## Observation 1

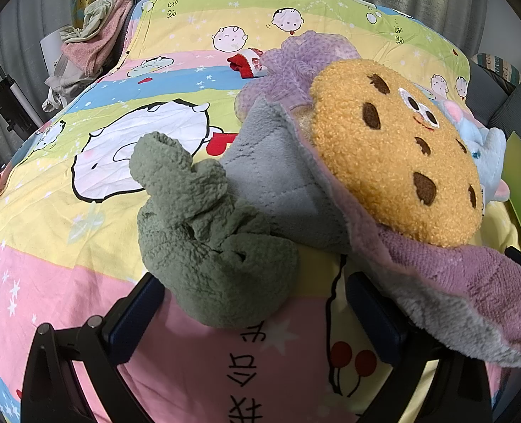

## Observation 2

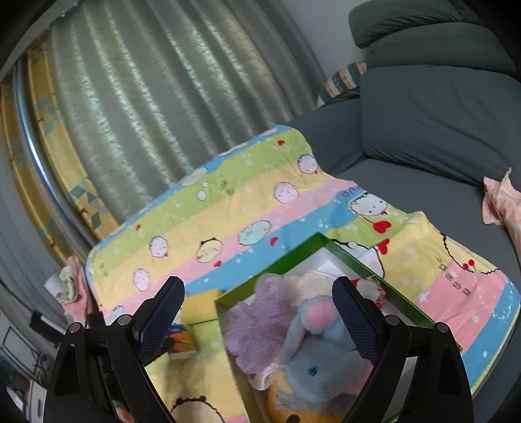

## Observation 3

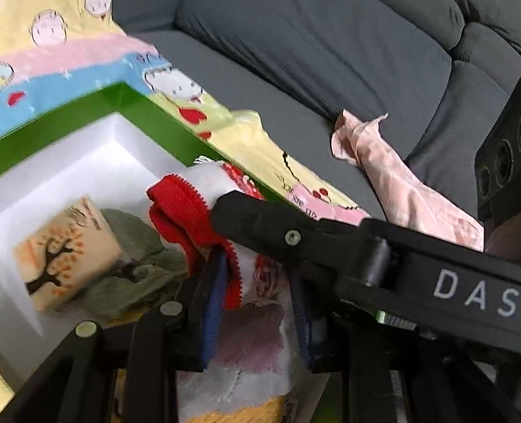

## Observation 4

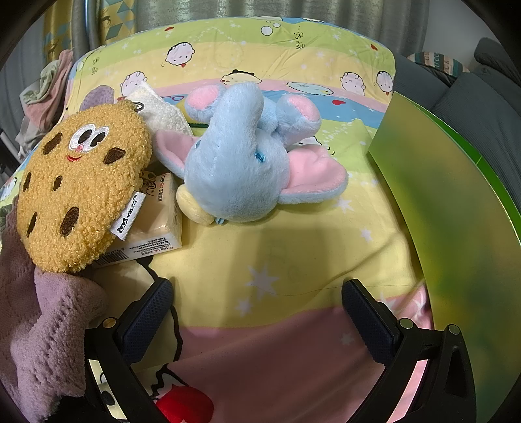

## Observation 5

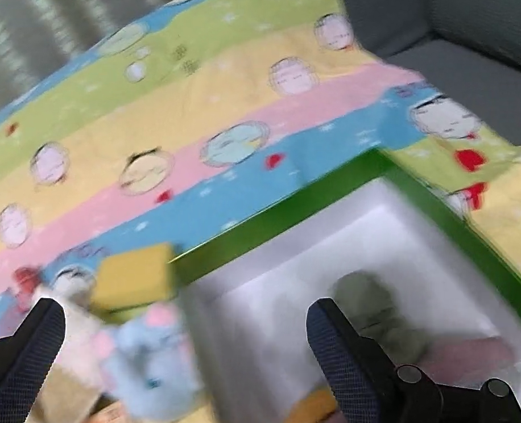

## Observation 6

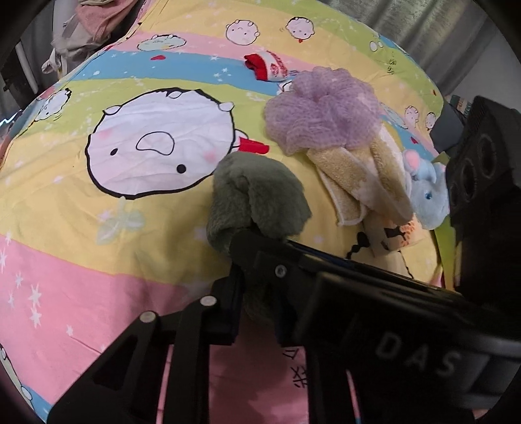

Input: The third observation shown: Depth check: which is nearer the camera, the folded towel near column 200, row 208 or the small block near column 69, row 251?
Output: folded towel
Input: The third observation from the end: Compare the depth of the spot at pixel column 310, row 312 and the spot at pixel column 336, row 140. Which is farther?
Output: spot at pixel column 336, row 140
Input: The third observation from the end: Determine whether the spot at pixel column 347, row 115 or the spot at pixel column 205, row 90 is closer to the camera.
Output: spot at pixel column 205, row 90
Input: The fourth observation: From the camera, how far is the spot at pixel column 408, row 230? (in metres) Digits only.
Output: 0.129
